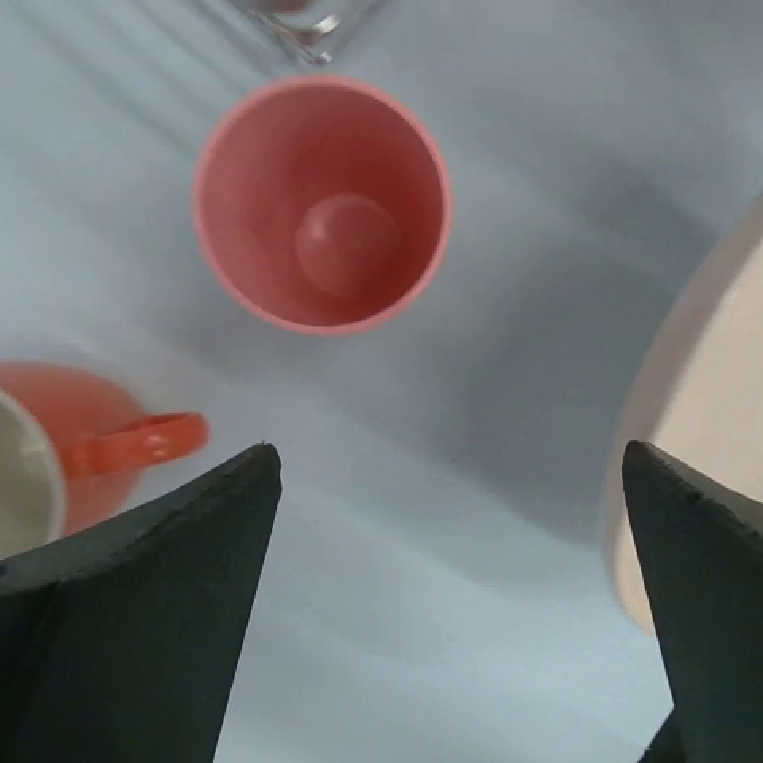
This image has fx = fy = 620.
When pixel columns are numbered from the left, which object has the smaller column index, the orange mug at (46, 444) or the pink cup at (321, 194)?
The orange mug.
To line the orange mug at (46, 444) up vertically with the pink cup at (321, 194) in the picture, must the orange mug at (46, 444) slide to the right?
Yes.
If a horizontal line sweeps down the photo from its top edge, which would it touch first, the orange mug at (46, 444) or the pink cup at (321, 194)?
The pink cup.
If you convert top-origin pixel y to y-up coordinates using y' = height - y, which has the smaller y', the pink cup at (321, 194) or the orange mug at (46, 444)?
The orange mug.
